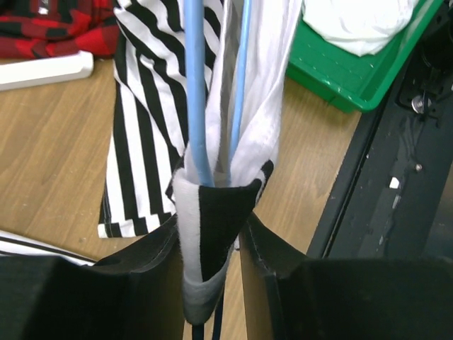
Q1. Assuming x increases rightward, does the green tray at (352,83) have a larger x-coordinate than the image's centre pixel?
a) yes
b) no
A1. a)

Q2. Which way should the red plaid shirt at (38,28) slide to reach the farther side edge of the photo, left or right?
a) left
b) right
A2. b)

